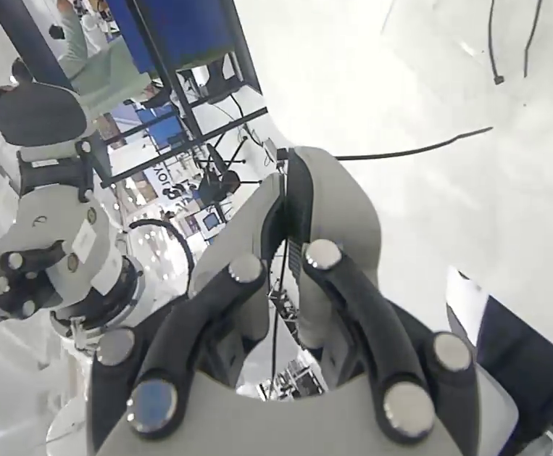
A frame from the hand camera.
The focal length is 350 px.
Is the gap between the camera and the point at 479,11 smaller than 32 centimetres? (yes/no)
yes
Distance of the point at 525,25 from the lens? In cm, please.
The point at 525,25 lies at roughly 16.9 centimetres from the camera.
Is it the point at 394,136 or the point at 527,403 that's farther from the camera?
Checking the point at 394,136 against the point at 527,403, the farther from the camera turns out to be the point at 527,403.
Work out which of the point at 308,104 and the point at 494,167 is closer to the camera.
Of the point at 308,104 and the point at 494,167, the camera is closer to the point at 494,167.
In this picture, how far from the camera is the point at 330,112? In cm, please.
The z-distance from the camera to the point at 330,112 is 41.3 centimetres.
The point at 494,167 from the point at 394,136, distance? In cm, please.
The point at 394,136 lies at a distance from the point at 494,167 of about 10.4 centimetres.
